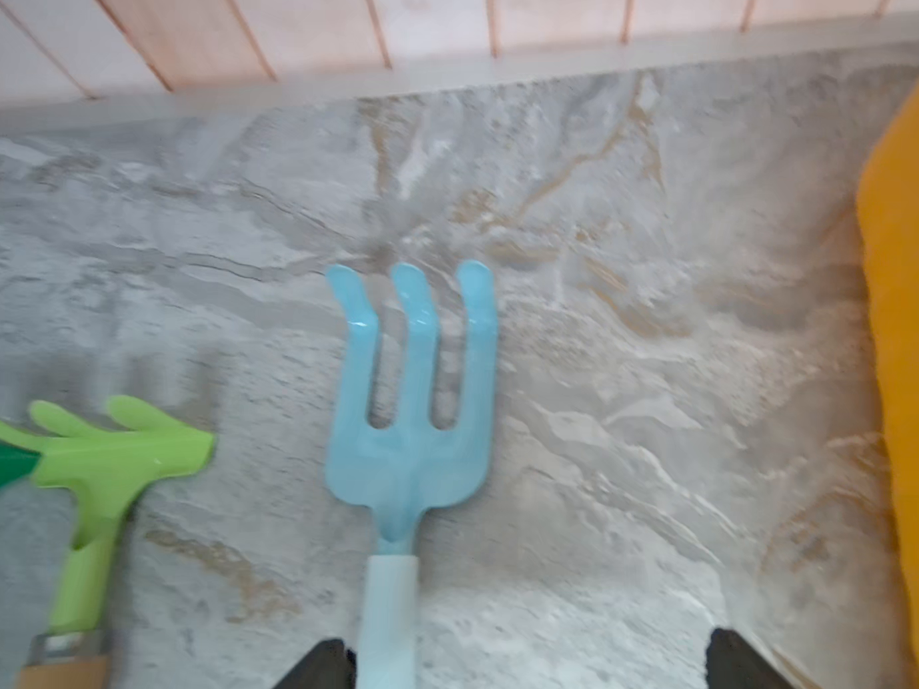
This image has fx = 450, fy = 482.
1. Do you know how far the fingertips are from the light-blue hand rake located at [410, 404] in inches?
4.3
